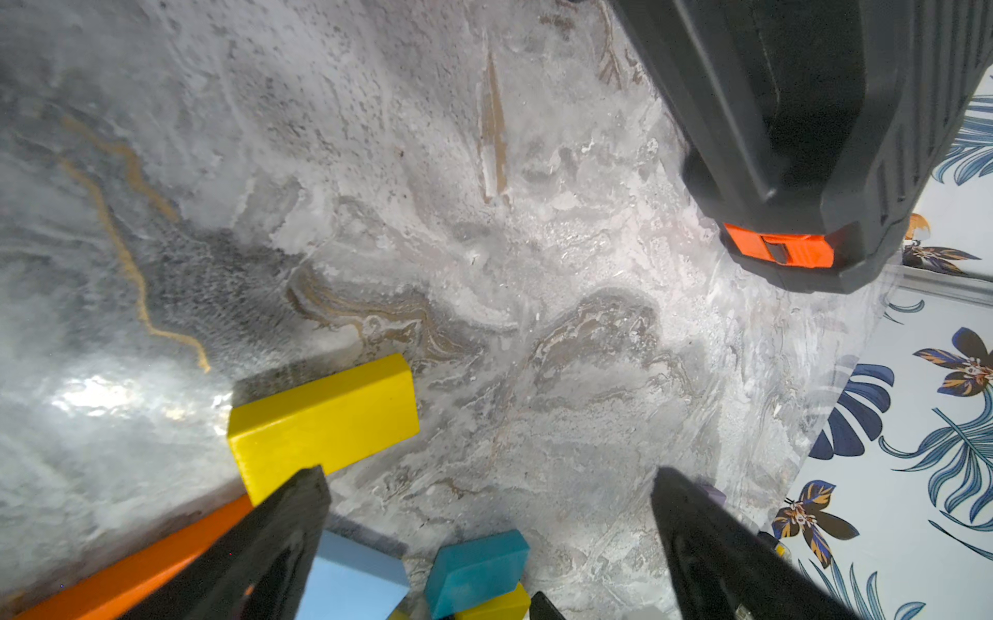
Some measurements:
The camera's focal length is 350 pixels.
how far r the fingers from the yellow block near column 322, row 424 -> 2.5 inches
